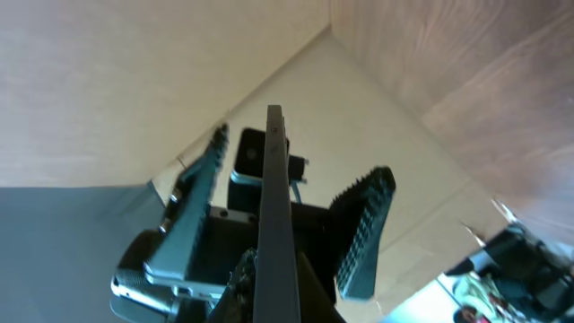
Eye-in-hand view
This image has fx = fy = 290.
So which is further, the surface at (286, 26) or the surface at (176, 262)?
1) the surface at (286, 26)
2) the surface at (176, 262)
1
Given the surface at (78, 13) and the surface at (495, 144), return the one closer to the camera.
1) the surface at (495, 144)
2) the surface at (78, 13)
2
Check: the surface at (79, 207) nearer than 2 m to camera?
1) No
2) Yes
2
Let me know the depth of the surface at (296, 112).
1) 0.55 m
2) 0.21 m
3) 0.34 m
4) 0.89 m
4
